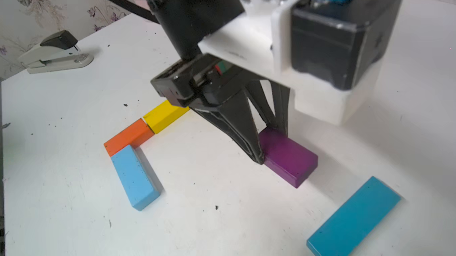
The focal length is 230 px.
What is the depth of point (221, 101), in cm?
14.3
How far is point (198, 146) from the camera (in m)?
0.30
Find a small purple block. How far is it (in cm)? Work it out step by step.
Location: (291, 160)
Opposite edges: (273, 170), (294, 141)
Apparent size = √((294 − 273)² + (170 − 141)²) = 36 px
Real size ≈ 3.2 cm
Distance from the camera = focal length × real size ÷ apparent size = 230 × 3.2 ÷ 36 = 20.4 cm
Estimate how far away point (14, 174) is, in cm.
33.1
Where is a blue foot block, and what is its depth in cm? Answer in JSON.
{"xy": [338, 237], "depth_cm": 19.6}
